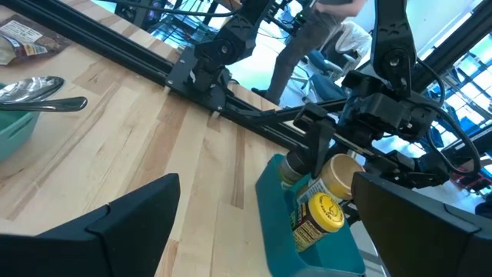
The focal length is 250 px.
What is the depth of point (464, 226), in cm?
6.1
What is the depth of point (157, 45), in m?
0.58
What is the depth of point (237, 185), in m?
0.42
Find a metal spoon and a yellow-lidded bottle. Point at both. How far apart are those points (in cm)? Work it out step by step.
Metal spoon: pixel (34, 88), depth ≈ 24.5 cm
Yellow-lidded bottle: pixel (318, 218), depth ≈ 30.2 cm
Gap across the image ≈ 33.2 cm
Depth gap = 30.2 - 24.5 = 5.7 cm
Straight-line distance = sqrt(gap across the image^2 + depth gap^2) = sqrt(33.2^2 + 5.7^2) = 33.7 cm
